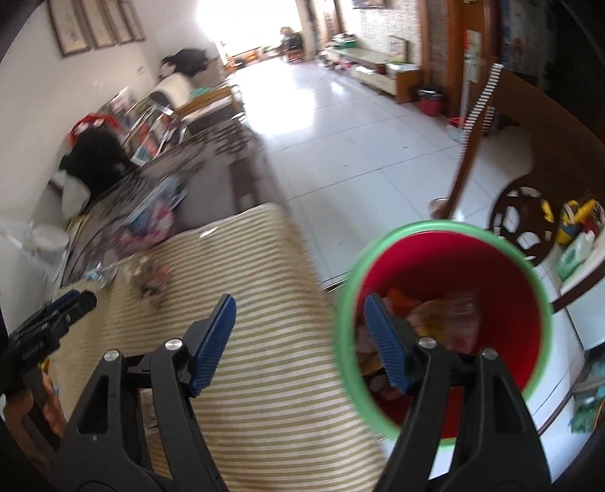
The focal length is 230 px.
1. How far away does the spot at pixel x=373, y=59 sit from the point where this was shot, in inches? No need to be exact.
79
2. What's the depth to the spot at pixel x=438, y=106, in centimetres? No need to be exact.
164
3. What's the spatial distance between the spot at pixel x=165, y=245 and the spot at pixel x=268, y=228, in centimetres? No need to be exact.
20
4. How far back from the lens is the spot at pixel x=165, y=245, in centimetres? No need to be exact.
37
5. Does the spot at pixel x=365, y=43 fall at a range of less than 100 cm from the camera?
no
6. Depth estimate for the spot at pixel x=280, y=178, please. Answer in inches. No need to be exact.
63
